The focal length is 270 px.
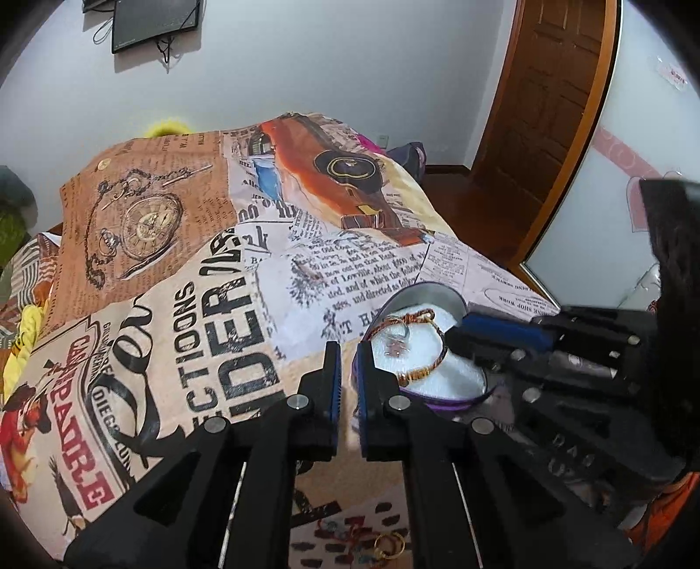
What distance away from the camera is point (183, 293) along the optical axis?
204mm

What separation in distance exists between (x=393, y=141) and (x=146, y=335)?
170.9 cm

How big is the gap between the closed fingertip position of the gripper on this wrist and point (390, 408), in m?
0.057

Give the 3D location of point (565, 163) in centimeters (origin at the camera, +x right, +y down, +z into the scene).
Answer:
(84.4, -46.7, 71.8)

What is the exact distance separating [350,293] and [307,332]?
0.164 ft

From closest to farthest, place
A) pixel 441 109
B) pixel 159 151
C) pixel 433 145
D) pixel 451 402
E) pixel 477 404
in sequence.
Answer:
1. pixel 451 402
2. pixel 477 404
3. pixel 159 151
4. pixel 441 109
5. pixel 433 145

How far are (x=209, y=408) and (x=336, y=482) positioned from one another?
0.096 meters

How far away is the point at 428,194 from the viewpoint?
1.636 meters

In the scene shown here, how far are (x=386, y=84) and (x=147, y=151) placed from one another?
1309 mm

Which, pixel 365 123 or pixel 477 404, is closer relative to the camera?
pixel 477 404

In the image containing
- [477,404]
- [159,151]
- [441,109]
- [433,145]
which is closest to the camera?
[477,404]

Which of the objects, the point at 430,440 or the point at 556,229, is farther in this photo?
the point at 556,229

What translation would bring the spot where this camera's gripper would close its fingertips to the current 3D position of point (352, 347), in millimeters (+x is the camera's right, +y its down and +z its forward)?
(2, 13, 66)

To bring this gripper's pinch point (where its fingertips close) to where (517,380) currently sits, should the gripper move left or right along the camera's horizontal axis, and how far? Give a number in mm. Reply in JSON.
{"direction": "right", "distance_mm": 71}

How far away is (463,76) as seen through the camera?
1298mm

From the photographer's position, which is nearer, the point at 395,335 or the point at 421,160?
the point at 395,335

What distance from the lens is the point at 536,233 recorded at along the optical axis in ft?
3.189

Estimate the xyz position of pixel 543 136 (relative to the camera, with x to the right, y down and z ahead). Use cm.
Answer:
(124.8, -93.9, 120.6)

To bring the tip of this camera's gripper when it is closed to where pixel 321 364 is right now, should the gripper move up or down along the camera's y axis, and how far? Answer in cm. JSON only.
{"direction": "down", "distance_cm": 2.4}

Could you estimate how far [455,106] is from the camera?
1.481 meters

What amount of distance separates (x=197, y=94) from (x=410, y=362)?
4.333 ft

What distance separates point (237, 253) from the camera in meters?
0.259

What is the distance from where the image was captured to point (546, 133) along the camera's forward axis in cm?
117.8

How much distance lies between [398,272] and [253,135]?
57.7cm

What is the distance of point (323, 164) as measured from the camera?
1.812 feet

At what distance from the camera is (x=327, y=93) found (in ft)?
3.700

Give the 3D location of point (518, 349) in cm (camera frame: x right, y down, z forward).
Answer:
(8.1, 3.2, 10.8)
